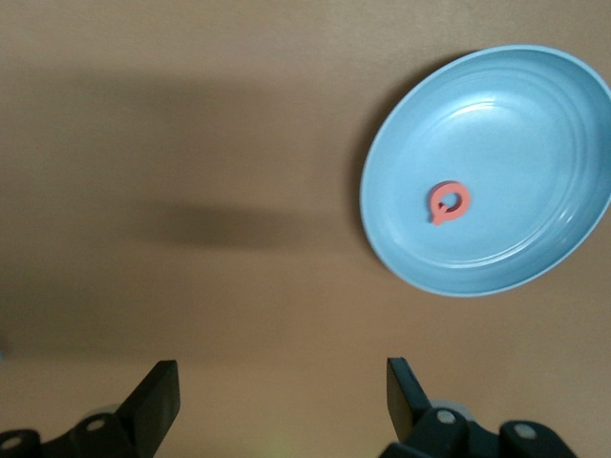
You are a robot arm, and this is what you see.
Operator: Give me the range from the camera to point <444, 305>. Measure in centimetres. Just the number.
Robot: 35.4
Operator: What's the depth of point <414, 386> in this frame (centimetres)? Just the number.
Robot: 12.4
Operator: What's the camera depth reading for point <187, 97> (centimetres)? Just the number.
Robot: 26.9
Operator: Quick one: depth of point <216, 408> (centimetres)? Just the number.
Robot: 40.5
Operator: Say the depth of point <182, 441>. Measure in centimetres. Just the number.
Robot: 42.6
